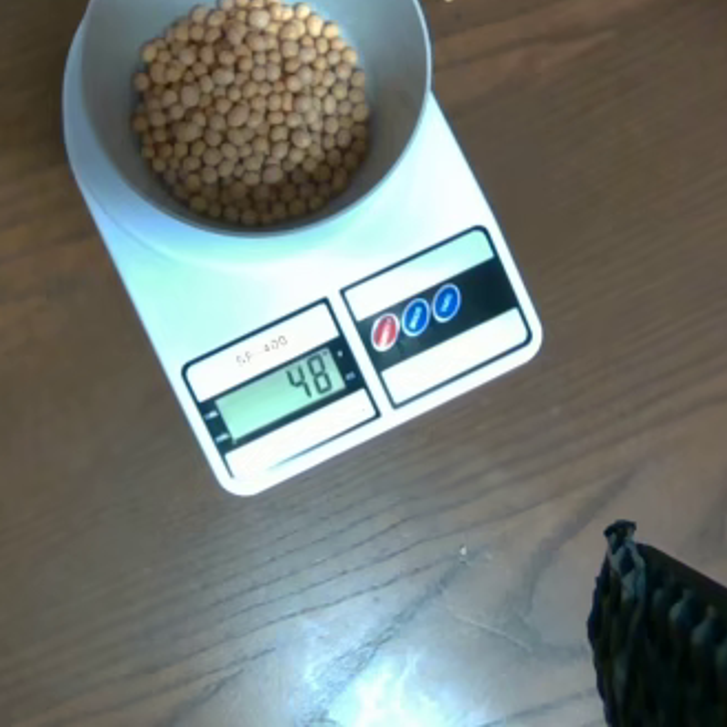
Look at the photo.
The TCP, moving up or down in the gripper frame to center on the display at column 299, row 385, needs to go 8.0 centimeters down.
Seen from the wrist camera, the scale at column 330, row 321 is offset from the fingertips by 2.8 centimeters right.
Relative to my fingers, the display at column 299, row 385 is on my right.
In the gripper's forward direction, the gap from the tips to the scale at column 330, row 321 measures 19.9 centimeters.
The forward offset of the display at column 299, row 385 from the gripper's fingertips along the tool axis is 18.8 centimeters.
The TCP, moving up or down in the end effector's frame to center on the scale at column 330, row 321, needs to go 5.6 centimeters down.
